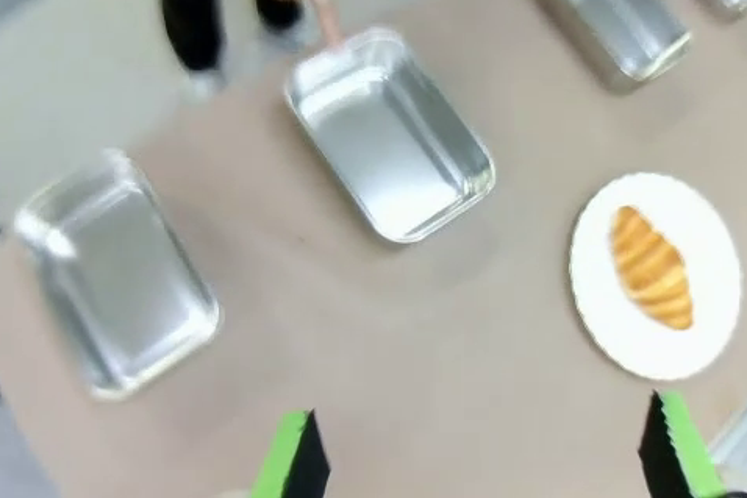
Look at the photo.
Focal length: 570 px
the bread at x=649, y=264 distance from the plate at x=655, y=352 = 9 cm.
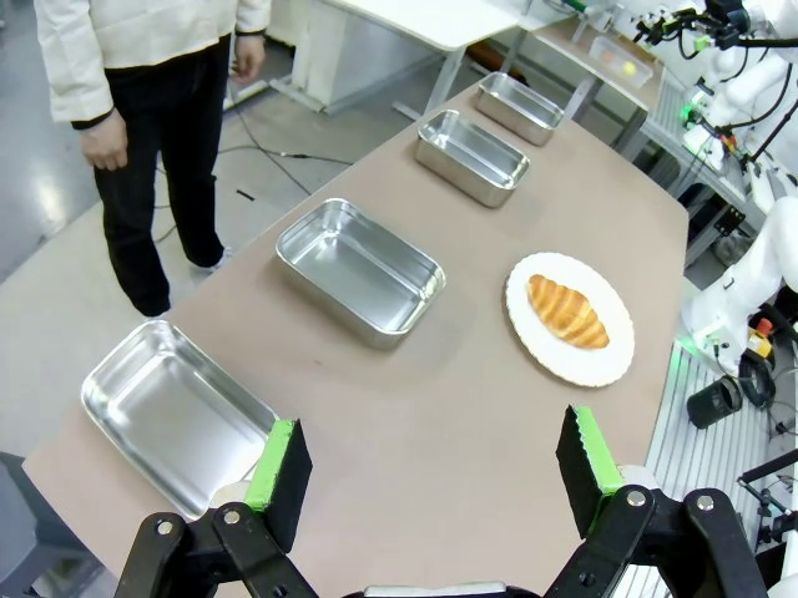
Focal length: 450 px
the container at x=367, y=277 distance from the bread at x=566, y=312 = 28 cm.
